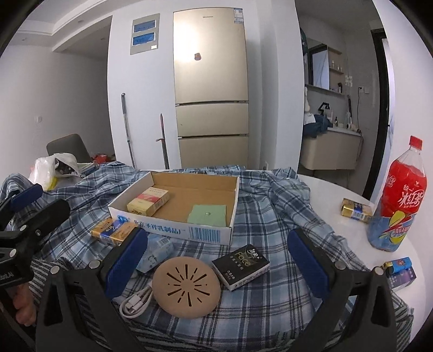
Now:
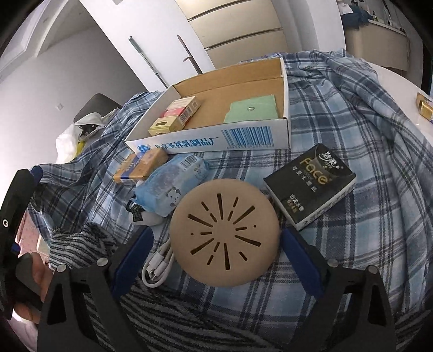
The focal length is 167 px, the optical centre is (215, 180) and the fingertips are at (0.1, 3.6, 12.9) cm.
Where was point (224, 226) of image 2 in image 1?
[188, 282]
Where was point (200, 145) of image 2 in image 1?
[170, 232]
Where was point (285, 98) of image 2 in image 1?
[233, 211]
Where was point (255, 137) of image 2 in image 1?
[209, 236]
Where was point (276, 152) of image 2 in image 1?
[220, 246]
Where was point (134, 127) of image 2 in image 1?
[116, 198]
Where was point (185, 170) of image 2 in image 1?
[161, 246]
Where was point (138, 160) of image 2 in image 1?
[117, 226]
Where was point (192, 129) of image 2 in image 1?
[167, 220]
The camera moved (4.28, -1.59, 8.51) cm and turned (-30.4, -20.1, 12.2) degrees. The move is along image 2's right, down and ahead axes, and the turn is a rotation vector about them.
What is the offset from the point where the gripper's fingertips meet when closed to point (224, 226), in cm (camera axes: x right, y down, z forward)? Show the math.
Match in image 1: (188, 282)
Lens distortion: too large to triangulate
Depth ≈ 11.0 cm
Right of the camera = (x − centre x) × depth / focal length = (224 − 215) × 11.0 / 167 = 0.6 cm
Down from the camera = (y − centre y) × depth / focal length = (226 − 180) × 11.0 / 167 = 3.0 cm
From the fingertips = (right, down, depth) − fingertips = (0.6, 3.0, 11.0) − (0.1, 3.6, 12.9) = (0.5, -0.6, -1.9) cm
Between the fingers? maybe
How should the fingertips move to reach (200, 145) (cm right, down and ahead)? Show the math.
Match in image 1: (170, 232)
Lens distortion: too large to triangulate
Depth ≈ 18.8 cm
Right of the camera ≈ -1.7 cm
Down from the camera ≈ -4.1 cm
From the fingertips = (right, down, depth) − fingertips = (-1.7, -4.1, 18.8) − (0.1, 3.6, 12.9) = (-1.8, -7.7, 5.9) cm
Between the fingers? no
